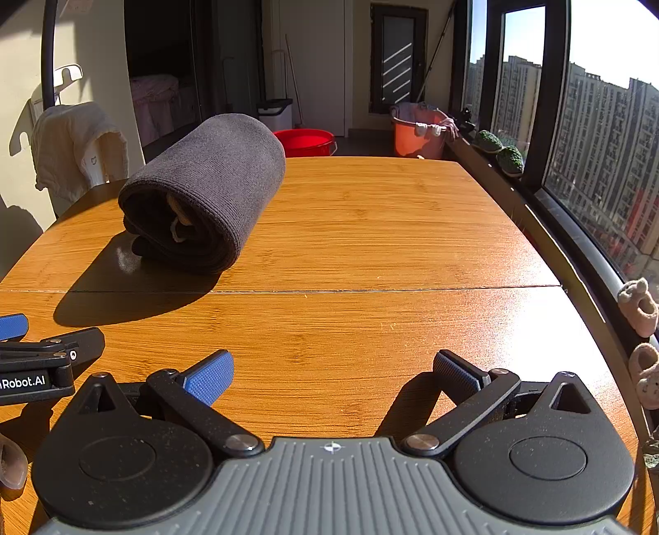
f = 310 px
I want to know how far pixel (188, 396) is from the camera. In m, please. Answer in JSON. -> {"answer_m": 0.072}
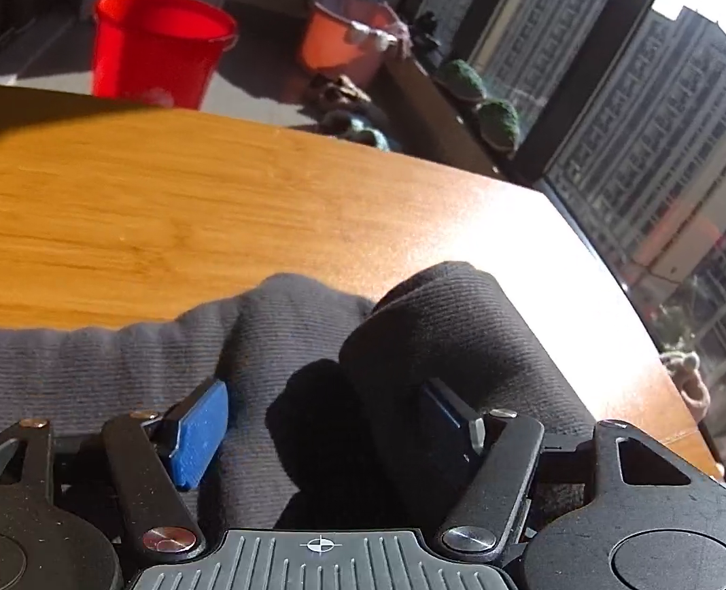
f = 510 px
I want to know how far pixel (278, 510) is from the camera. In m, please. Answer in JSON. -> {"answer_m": 0.143}
